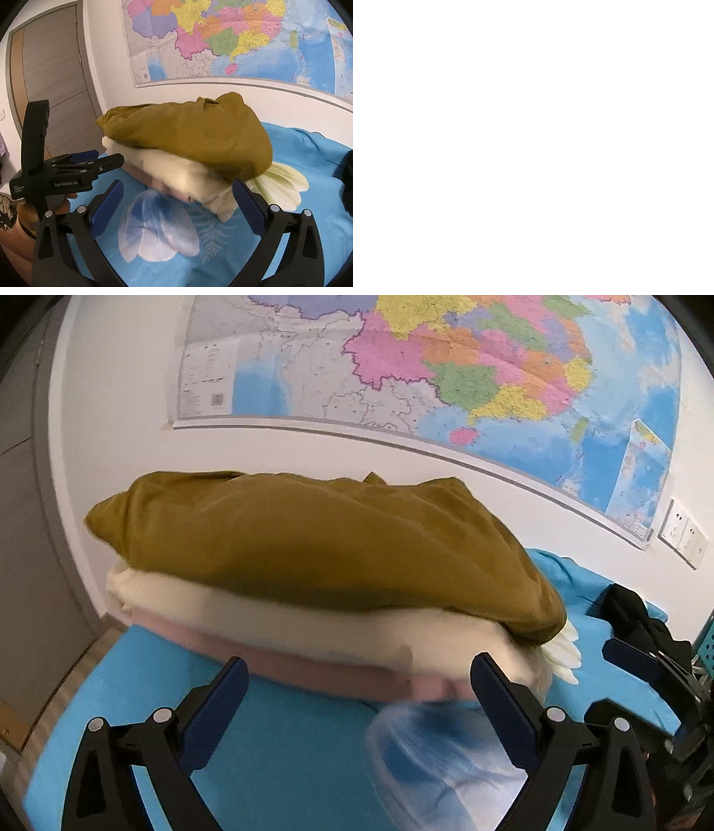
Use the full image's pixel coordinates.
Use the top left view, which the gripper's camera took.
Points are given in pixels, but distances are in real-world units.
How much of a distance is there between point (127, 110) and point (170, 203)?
0.360m

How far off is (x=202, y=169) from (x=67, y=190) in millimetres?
172

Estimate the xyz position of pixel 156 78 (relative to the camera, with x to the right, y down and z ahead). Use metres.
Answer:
(-0.085, -0.262, 0.498)

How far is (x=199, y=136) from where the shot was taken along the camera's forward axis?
181 mm

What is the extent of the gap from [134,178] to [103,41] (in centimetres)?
95.8

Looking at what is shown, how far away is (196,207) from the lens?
0.654 ft

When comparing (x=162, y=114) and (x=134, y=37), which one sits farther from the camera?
(x=134, y=37)

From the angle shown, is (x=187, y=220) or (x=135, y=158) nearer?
(x=187, y=220)

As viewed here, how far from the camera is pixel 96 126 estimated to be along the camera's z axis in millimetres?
1141

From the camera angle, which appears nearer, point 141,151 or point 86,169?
point 86,169

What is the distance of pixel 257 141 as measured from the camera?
18.6 centimetres

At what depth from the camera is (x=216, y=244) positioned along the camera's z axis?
14.0cm

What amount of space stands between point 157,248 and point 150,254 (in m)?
0.013

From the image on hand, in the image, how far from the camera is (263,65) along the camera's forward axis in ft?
0.732

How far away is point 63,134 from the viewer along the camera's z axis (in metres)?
0.902

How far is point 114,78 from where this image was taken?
2.530 feet

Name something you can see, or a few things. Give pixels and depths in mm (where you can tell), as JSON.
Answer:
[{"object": "folded mustard garment", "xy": [194, 134], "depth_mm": 185}, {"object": "blue bedspread", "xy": [298, 150]}]

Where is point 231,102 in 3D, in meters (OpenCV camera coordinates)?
(0.123, -0.096, 0.286)
